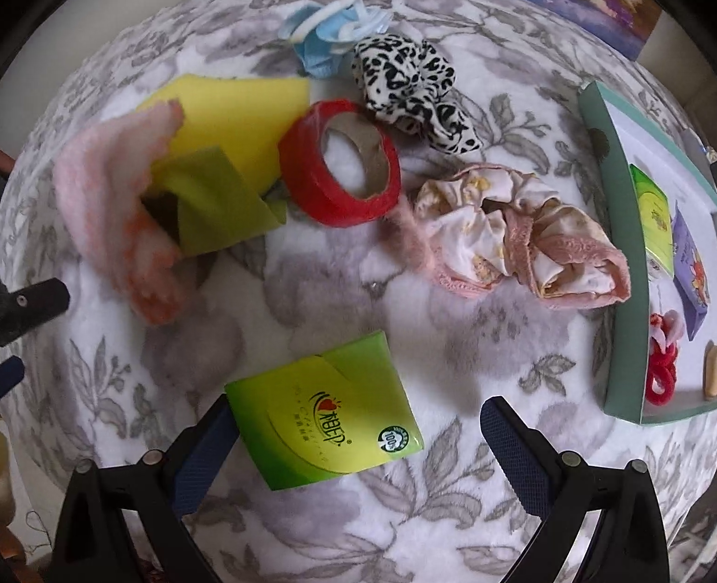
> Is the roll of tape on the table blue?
No, the roll of tape is red.
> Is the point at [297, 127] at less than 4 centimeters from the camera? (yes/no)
No
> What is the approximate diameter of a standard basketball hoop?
A standard basketball hoop has an inner diameter of approximately 45 to 46 centimetres, or 18 inches.
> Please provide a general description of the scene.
Various small items, including fabric hair accessories, a roll of tape and a small packet, are spread over a cloth with a grey floral pattern. A shallow open box holding further small items stands on the right. The dark jaws of a gripper extend into view from the bottom of the photo.
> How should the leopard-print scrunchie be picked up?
It should be pinched gently by a fold of its fabric, as it is soft and will compress between the jaws.
